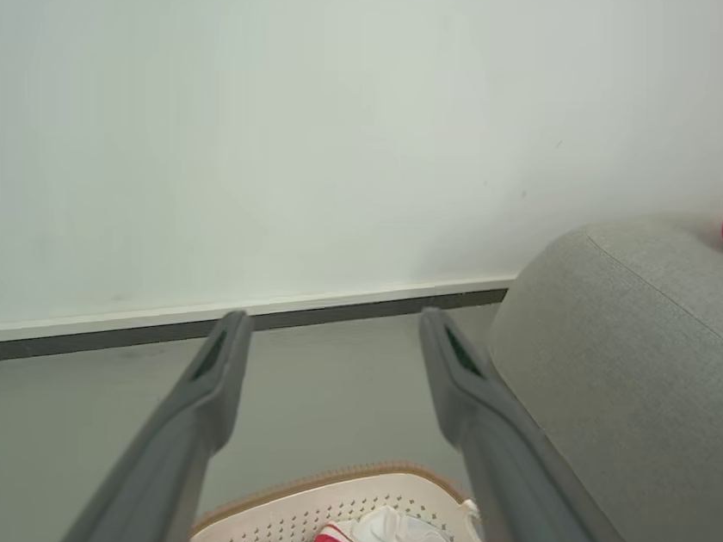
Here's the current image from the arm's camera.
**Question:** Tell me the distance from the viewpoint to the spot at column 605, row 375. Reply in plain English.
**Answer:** In this image, the depth of the spot at column 605, row 375 is roughly 46.4 cm.

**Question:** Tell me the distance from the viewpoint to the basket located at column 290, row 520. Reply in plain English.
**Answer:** In this image, the depth of the basket located at column 290, row 520 is roughly 40.8 cm.

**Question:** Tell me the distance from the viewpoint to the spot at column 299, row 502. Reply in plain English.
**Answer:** In this image, the depth of the spot at column 299, row 502 is roughly 40.1 cm.

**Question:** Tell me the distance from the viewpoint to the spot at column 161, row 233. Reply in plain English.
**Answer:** In this image, the depth of the spot at column 161, row 233 is roughly 58.6 cm.

